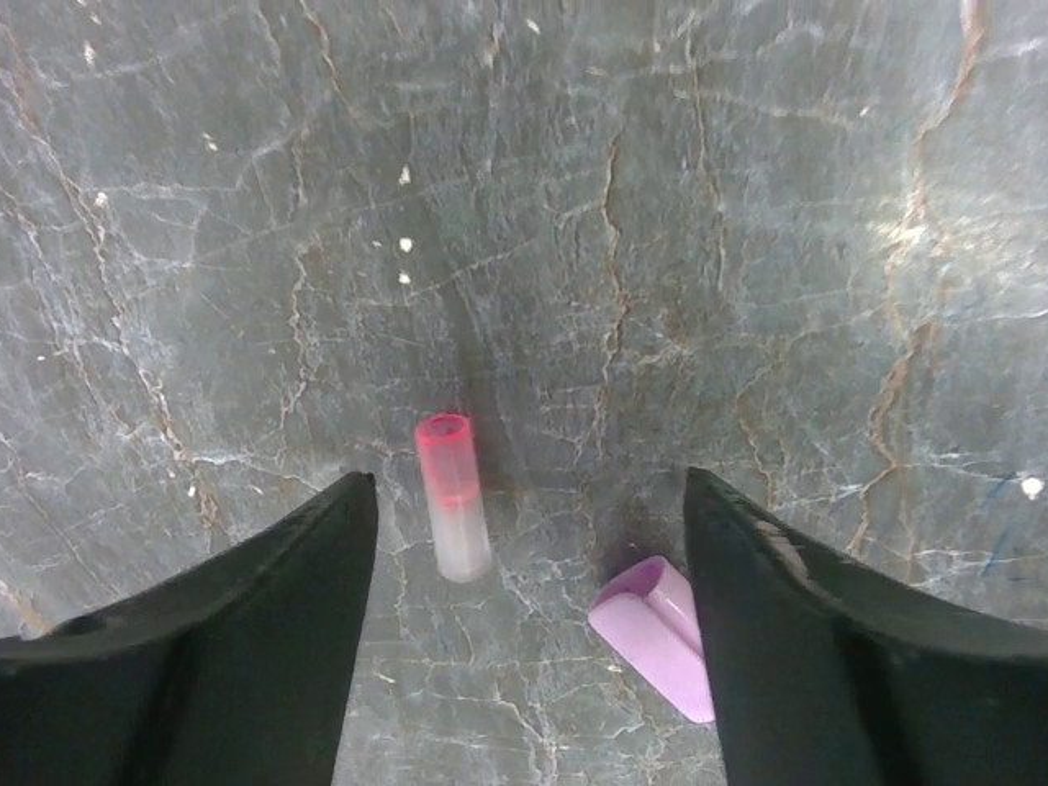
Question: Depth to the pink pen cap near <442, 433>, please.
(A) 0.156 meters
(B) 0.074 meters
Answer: A

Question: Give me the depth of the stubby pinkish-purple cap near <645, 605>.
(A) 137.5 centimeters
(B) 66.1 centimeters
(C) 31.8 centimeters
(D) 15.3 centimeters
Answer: D

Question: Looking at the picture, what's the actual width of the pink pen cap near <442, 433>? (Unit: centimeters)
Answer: 1.2 centimeters

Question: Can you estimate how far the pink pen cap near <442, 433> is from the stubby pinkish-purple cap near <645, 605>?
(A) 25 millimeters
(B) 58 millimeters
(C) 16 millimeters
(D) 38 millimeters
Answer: B

